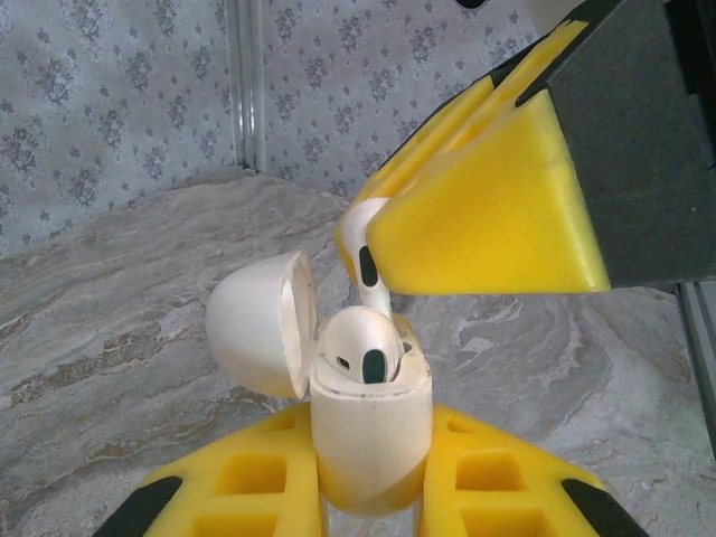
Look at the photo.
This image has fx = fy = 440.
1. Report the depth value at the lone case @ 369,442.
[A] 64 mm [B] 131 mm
A
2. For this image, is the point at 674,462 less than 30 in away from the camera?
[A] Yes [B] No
A
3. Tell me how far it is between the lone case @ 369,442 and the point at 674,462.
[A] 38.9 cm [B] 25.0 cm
A
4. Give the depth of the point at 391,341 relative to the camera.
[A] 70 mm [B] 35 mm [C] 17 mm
A
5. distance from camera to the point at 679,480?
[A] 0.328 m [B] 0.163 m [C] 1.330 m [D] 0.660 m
A
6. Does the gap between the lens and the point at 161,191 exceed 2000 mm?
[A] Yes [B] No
B
